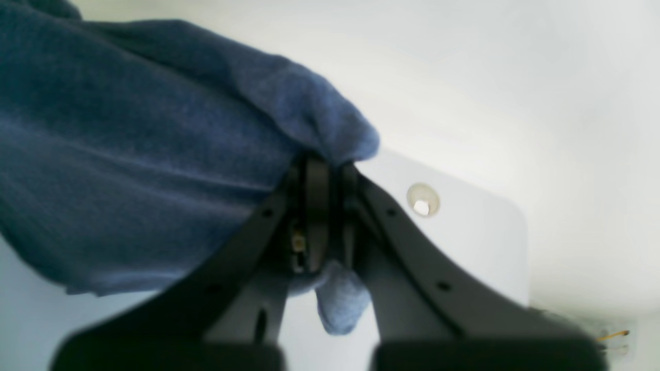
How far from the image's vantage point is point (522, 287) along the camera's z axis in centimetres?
50.5

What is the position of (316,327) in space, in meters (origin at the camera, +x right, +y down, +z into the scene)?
(-0.019, 0.200, 0.398)

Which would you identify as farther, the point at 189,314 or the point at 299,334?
the point at 299,334

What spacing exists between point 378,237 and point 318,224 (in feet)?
0.08

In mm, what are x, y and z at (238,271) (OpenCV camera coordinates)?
(-20, 19, 62)

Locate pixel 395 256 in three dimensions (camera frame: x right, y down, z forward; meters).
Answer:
(0.016, 0.017, 0.068)

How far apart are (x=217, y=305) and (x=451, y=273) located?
0.05 m

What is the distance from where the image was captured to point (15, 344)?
317 millimetres

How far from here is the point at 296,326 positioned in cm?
39.3

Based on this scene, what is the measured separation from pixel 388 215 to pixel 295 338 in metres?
0.37

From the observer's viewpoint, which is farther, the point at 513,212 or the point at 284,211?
the point at 513,212

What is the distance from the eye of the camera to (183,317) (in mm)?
50

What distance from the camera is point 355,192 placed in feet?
0.31

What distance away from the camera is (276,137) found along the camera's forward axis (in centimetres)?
12.1

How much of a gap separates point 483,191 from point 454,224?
0.362 feet

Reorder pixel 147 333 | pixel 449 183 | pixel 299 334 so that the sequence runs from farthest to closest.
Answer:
pixel 449 183 > pixel 299 334 > pixel 147 333

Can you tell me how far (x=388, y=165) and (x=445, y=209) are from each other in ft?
0.45

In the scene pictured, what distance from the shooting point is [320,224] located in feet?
0.31

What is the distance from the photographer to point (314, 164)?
10.1 centimetres

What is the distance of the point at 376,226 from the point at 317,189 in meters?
0.03

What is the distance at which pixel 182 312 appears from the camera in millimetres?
51

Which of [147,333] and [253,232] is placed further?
[253,232]

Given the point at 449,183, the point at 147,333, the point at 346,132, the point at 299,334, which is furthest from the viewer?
the point at 449,183
